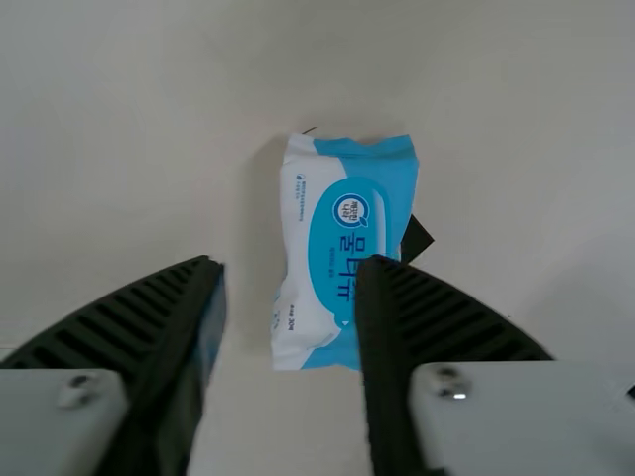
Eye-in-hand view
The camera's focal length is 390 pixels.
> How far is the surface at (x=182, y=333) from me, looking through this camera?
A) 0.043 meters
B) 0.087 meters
B
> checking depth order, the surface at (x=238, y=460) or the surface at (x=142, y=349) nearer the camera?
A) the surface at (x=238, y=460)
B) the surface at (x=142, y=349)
B
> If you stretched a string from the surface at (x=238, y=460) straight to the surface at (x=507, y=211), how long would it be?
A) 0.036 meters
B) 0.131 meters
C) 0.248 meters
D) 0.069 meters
C
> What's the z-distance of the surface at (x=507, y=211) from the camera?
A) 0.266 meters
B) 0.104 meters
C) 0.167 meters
A
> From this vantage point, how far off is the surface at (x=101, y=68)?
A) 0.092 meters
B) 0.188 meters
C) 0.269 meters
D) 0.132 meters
C
